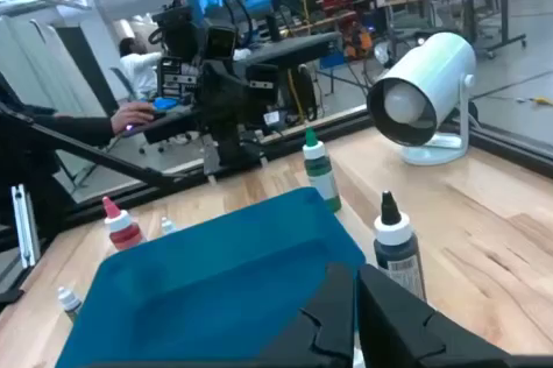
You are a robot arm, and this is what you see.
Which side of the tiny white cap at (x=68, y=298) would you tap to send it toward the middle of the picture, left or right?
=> left
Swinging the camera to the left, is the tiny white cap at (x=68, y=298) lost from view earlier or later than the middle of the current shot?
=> later
